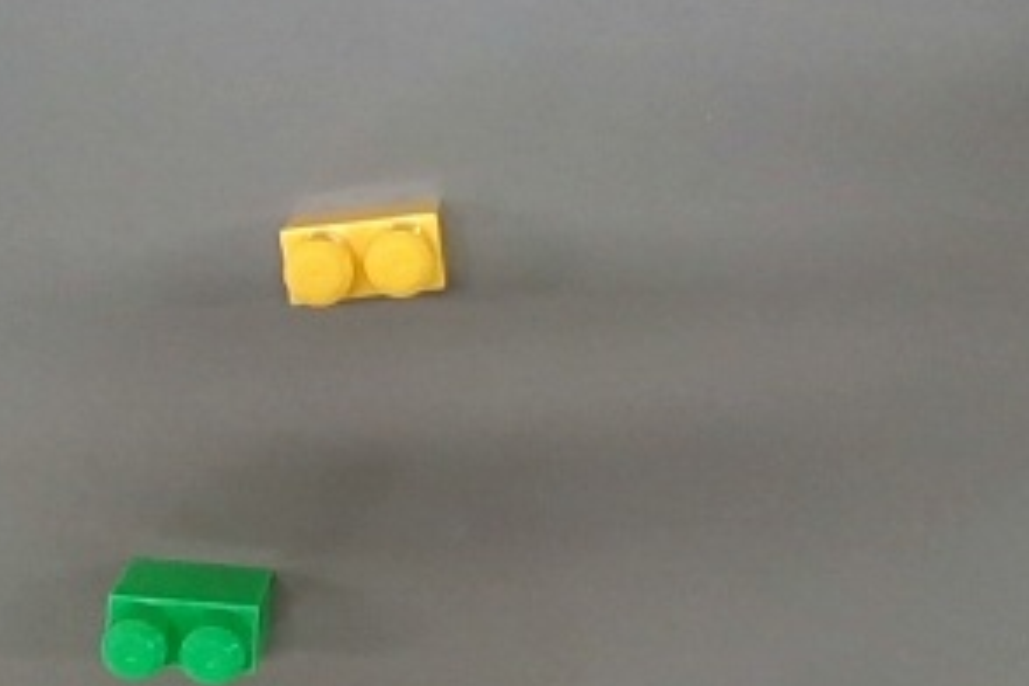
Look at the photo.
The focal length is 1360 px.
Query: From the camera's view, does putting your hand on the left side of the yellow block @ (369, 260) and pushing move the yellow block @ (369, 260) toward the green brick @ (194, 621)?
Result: no
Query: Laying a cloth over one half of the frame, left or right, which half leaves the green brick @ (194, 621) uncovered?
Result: right
